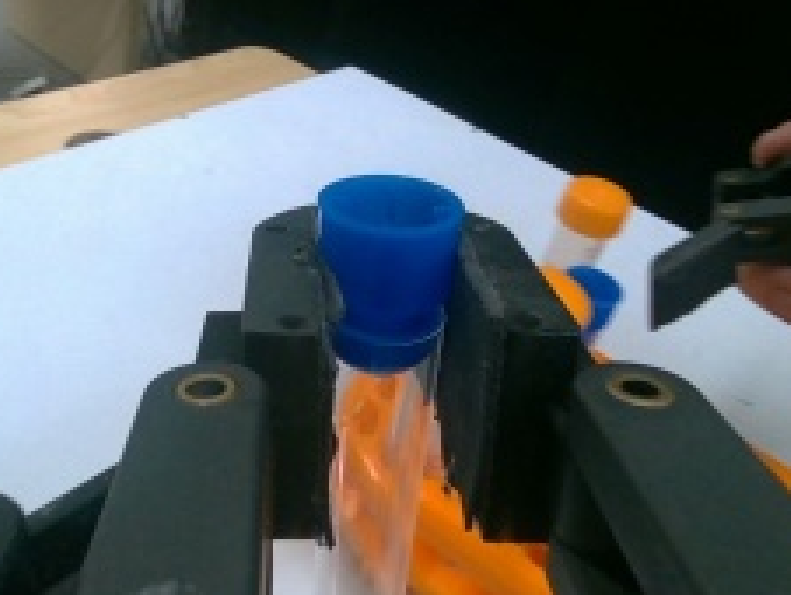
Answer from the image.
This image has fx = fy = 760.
Estimate depth: the blue cap at (393, 320). Report lengths in cm.
Answer:
9.6 centimetres
Teleop here, how wide is the orange cap at (593, 208) so I can set the jaws, in cm?
Answer:
1.9 centimetres
Between the orange cap at (593, 208) and the blue-capped tube at (386, 274), which is nearer the lens?
Answer:
the blue-capped tube
Any idea how far the blue cap at (393, 320) is from the orange cap at (593, 208), in cm?
Answer:
16.5 centimetres
